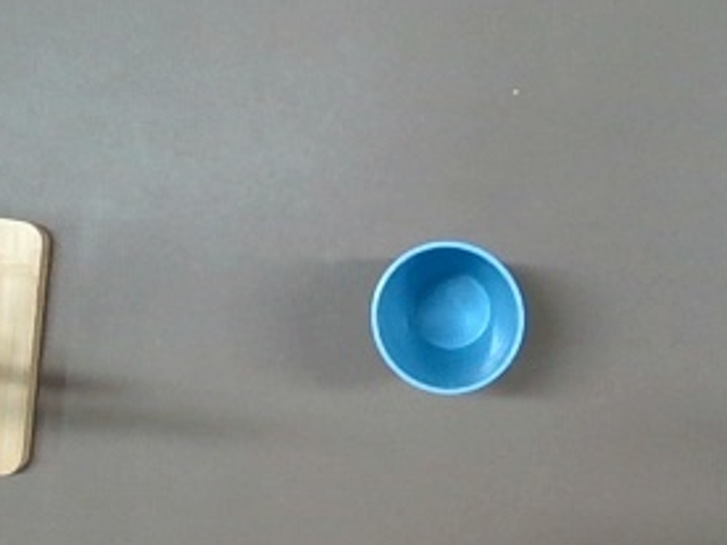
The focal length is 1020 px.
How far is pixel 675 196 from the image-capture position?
2.019ft

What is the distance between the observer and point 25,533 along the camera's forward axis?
0.655 m

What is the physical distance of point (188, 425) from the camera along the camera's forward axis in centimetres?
64.5

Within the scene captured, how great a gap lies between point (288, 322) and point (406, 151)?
0.127m

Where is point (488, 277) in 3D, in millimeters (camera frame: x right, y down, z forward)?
(72, 4, 587)

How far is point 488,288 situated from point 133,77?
0.250 m

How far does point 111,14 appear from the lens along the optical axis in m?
0.647

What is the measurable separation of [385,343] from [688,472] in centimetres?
21.3

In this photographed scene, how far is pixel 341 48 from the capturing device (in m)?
0.634

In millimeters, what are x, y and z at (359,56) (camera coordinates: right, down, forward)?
(-1, -127, 633)

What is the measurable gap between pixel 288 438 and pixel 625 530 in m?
0.220

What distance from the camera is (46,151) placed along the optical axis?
0.651 m

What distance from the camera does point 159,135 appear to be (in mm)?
645

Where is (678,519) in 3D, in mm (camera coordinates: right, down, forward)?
(198, 155, 616)

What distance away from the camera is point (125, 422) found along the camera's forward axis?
649mm

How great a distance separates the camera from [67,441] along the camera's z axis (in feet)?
2.140

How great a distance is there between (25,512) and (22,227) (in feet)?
0.592

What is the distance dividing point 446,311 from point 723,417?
18.4 centimetres
